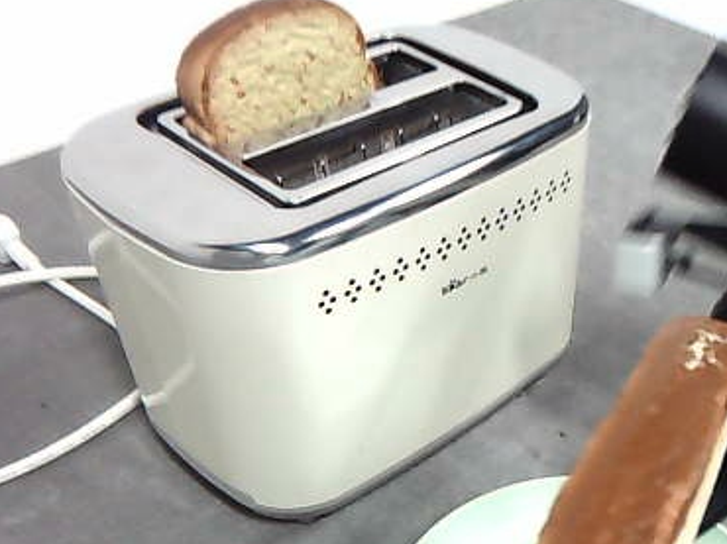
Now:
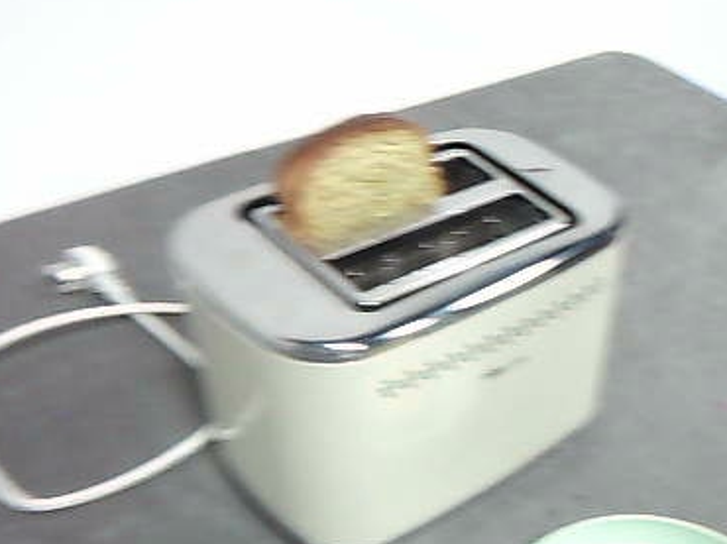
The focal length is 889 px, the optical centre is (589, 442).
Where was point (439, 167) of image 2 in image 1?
[371, 61]
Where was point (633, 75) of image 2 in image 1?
[585, 8]
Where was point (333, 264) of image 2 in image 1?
[250, 164]
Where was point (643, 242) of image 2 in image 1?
[610, 170]
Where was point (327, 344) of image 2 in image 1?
[248, 246]
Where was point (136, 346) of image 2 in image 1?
[51, 316]
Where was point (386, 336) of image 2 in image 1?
[317, 236]
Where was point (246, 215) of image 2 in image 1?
[148, 121]
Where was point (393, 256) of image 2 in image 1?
[319, 152]
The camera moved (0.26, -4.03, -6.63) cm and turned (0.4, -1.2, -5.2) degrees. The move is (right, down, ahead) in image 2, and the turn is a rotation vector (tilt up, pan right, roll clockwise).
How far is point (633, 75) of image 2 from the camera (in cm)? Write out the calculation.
Same point in image 1: (585, 8)
Lens distortion: small
With the camera's turn undone = (585, 8) rotated by (-0.4, 1.2, 5.2) degrees = (643, 18)
Shift in y = 18 − 75 = -57 px
Pixels from centre = 18 − 442 = -424 px
Depth = (focal length × move down − pixels from centre × move ahead) ÷ shift = (889 × (-4.03) − (-424) × (-6.63)) ÷ (-57) = (-3582.67 − 2811.12) ÷ (-57) = -6393.79 ÷ (-57) = 112.2 cm
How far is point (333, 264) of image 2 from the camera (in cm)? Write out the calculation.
Same point in image 1: (250, 164)
Lens distortion: small
With the camera's turn undone = (250, 164) rotated by (-0.4, 1.2, 5.2) degrees = (298, 144)
Shift in y = 144 − 264 = -120 px
Pixels from centre = 144 − 442 = -298 px
Depth = (focal length × move down − pixels from centre × move ahead) ÷ shift = (889 × (-4.03) − (-298) × (-6.63)) ÷ (-120) = (-3582.67 − 1975.74) ÷ (-120) = -5558.41 ÷ (-120) = 46.3 cm
